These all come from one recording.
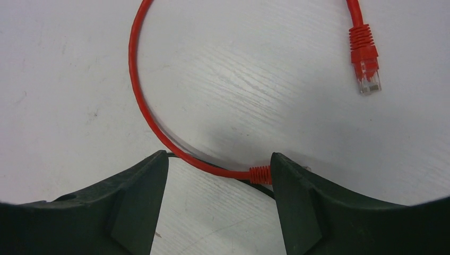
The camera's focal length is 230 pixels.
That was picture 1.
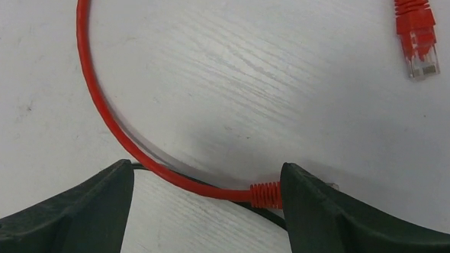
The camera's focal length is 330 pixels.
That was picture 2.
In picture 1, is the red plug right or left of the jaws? right
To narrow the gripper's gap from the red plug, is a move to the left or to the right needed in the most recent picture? right
